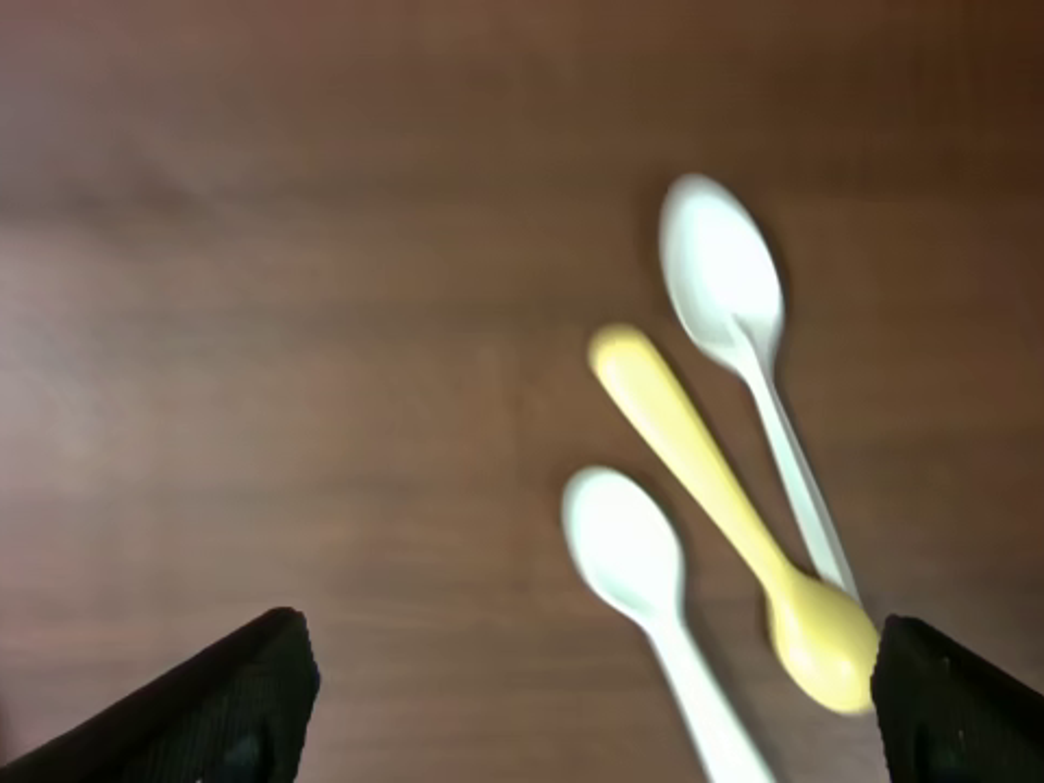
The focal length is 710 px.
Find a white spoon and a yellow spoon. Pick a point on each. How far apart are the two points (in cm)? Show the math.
White spoon: pixel (716, 259), depth: about 24.1 cm
Yellow spoon: pixel (823, 629), depth: about 24.1 cm
Offset across the image: about 13.2 cm
Depth offset = 24.1 - 24.1 = 0.0 cm
Distance = sqrt(offset across the image^2 + depth offset^2) = sqrt(13.2^2 + 0.0^2) = 13.2 cm
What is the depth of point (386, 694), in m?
0.243
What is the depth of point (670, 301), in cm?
25.0
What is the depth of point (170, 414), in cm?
24.1
